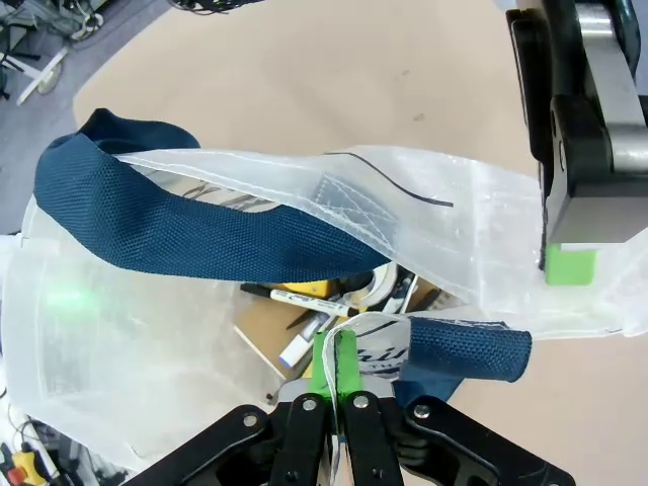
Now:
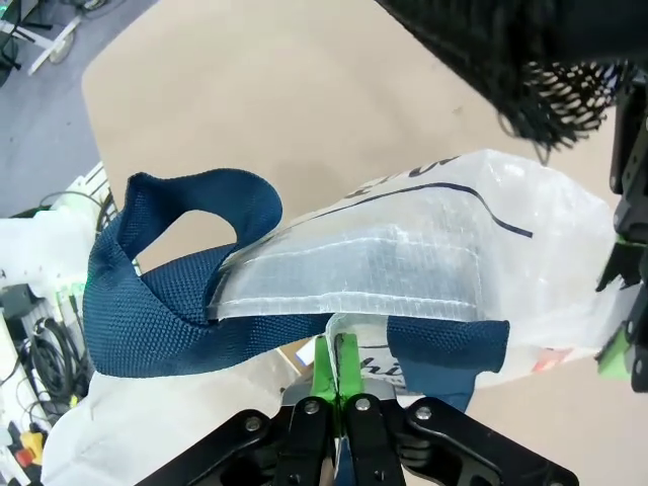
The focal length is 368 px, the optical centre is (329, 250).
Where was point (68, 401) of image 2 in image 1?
hidden
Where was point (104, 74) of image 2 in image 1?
[93, 95]
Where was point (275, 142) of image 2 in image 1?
[253, 150]
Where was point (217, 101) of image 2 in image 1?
[199, 116]
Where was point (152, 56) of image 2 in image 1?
[138, 77]
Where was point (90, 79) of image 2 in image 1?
[80, 100]
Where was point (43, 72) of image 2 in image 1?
[31, 102]
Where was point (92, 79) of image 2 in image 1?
[82, 100]
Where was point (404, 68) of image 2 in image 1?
[370, 76]
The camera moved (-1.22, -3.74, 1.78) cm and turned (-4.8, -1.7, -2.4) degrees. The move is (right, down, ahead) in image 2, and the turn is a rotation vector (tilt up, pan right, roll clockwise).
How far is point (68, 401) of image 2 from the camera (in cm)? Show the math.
Match in image 1: hidden, so can't triangulate
Depth ≈ 62.6 cm
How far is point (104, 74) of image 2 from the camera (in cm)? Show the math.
Match in image 1: (93, 95)
Lens distortion: too large to triangulate
Depth ≈ 46.1 cm
